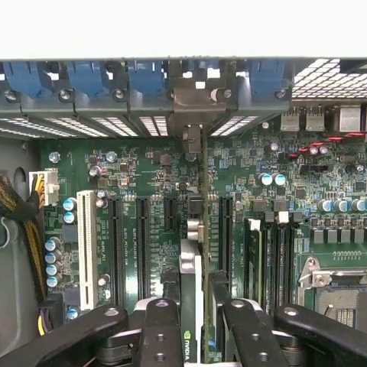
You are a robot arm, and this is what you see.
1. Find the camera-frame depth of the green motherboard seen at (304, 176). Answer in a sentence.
Looking through the camera, the green motherboard seen at (304, 176) is about 22.8 cm away.
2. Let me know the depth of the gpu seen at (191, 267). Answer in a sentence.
The gpu seen at (191, 267) has a depth from the camera of 15.1 cm.
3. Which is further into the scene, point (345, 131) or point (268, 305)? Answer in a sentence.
Of point (345, 131) and point (268, 305), the one sitting further away is point (268, 305).
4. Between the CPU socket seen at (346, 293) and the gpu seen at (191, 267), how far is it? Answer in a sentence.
Measured in 3D, the distance from the gpu seen at (191, 267) to the CPU socket seen at (346, 293) is 15.3 cm.
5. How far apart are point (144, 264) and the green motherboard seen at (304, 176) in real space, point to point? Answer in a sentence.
Between point (144, 264) and the green motherboard seen at (304, 176), the distance is 13.8 cm.
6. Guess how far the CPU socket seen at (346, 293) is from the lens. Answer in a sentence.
From the look of it, the CPU socket seen at (346, 293) is 23.1 cm from the camera.
